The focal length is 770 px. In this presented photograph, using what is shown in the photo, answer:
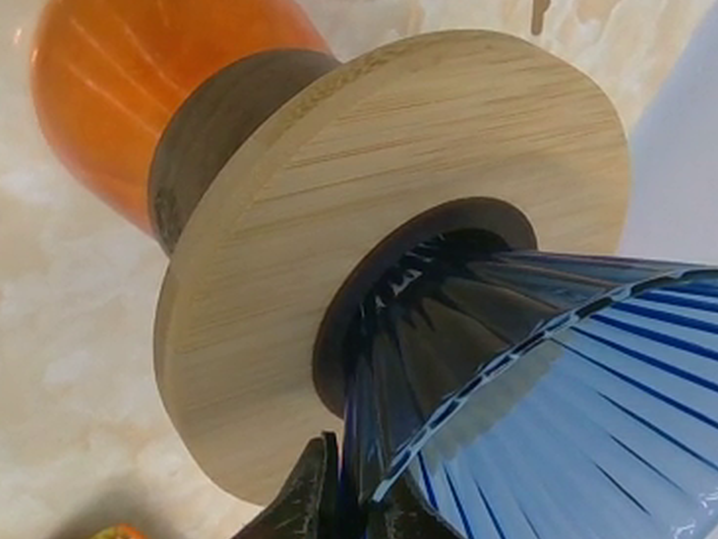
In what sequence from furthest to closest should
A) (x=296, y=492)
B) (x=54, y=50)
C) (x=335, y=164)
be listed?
(x=54, y=50), (x=335, y=164), (x=296, y=492)

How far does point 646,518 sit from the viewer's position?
0.532 ft

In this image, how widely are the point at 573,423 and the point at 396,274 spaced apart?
53 mm

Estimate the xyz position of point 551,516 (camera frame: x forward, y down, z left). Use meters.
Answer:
(0.164, 0.054, -0.043)

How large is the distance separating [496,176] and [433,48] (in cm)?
3.3

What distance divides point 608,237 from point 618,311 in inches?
1.67

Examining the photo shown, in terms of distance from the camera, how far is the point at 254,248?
0.135 meters

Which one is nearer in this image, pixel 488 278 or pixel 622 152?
pixel 488 278

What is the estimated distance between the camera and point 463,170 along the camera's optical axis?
0.152 metres

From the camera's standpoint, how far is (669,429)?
0.526ft

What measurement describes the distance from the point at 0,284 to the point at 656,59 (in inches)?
12.77

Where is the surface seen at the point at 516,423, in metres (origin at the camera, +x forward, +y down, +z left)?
(0.170, 0.035, -0.035)

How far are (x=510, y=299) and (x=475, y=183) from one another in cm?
3.8

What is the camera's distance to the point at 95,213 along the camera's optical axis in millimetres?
276

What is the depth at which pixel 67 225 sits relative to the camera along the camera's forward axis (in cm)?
27.3

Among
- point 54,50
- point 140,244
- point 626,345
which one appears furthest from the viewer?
point 140,244

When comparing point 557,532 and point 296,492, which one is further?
point 557,532

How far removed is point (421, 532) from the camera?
0.095 meters

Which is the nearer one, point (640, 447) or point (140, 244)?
point (640, 447)

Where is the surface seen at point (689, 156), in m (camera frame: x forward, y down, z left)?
(0.413, -0.060, -0.176)

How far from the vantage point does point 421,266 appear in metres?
0.159

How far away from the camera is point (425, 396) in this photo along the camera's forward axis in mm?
114

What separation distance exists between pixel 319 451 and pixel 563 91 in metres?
0.085
